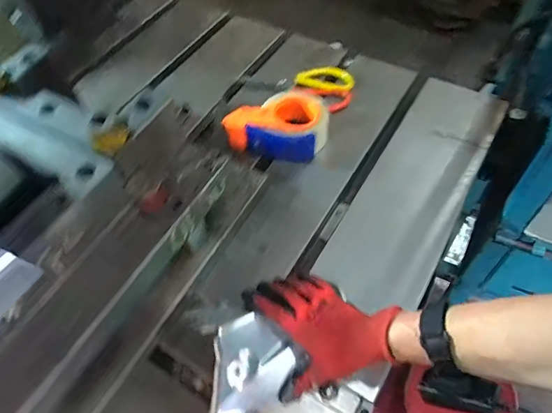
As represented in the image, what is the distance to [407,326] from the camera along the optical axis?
1.386ft

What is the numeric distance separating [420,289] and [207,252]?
35.7 cm

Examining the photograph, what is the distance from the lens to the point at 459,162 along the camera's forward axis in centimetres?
73.6

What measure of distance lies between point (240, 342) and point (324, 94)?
1.632 feet

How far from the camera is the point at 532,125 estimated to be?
2.329ft

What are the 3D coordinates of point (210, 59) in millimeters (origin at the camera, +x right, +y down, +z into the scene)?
(-155, -350, 1012)

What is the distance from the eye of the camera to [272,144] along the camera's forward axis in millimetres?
689

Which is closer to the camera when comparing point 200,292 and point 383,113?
point 200,292

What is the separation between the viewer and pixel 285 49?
3.012 feet

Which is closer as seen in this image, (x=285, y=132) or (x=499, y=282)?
(x=285, y=132)

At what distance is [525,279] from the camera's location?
75.6 centimetres

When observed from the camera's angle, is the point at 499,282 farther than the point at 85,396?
Yes

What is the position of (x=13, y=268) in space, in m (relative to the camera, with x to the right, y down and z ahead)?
(-0.177, 0.042, 0.287)

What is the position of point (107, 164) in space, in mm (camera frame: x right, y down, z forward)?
(-175, -44, 444)

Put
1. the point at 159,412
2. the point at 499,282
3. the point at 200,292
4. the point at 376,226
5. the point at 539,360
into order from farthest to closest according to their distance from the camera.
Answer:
the point at 499,282
the point at 376,226
the point at 200,292
the point at 159,412
the point at 539,360

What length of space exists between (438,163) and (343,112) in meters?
0.198

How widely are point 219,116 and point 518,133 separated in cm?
51.3

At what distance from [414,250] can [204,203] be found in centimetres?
33.5

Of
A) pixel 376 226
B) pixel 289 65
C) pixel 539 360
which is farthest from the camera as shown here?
pixel 289 65

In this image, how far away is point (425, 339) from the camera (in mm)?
408

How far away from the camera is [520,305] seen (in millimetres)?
361

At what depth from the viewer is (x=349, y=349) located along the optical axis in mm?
464

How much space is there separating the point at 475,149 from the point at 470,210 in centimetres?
91.4
